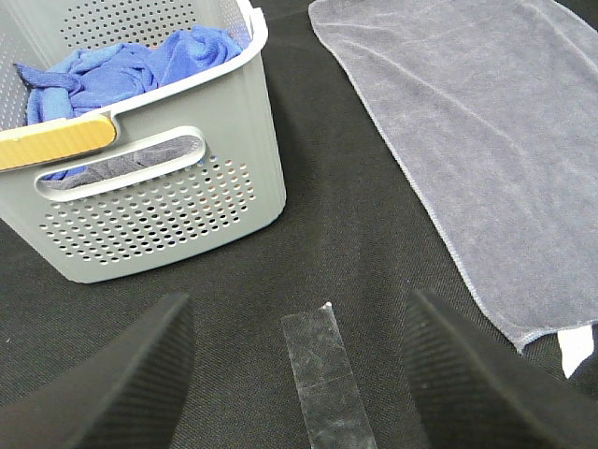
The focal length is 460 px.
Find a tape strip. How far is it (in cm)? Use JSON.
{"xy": [323, 374], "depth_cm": 36.1}
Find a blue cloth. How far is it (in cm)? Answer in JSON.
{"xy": [132, 61], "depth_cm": 55.1}
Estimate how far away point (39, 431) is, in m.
0.062
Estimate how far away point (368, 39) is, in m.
0.658
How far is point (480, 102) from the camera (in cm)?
54.0
